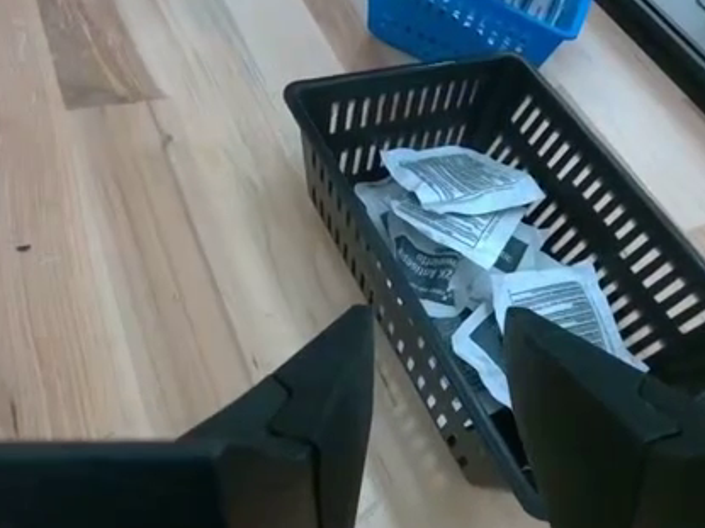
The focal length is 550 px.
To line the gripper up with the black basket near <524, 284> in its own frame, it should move 4.0 cm to the right and 3.5 cm down.
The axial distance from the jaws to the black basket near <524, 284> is 9.1 cm.
